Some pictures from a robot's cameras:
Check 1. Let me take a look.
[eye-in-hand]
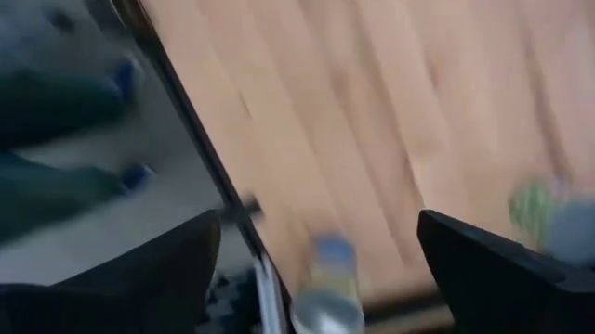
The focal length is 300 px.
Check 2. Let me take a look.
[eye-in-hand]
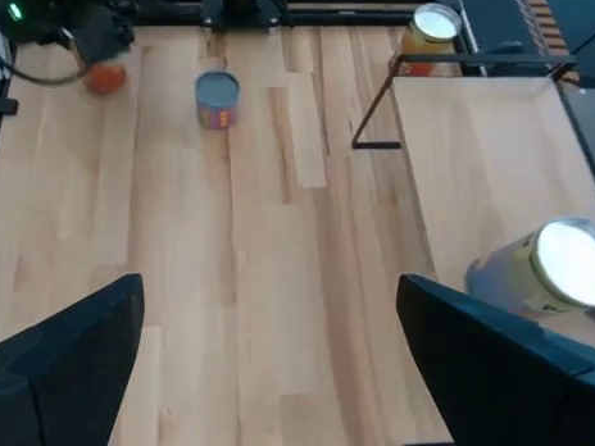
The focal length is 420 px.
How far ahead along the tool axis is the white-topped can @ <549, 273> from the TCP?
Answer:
about 16.5 cm
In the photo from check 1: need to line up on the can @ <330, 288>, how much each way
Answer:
2.1 cm right; 13.8 cm down
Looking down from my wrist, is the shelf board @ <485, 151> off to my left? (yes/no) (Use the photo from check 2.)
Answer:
no
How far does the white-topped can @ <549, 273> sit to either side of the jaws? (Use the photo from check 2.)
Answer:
21.0 cm right
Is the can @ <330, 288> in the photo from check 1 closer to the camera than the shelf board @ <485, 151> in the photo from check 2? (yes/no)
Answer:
yes
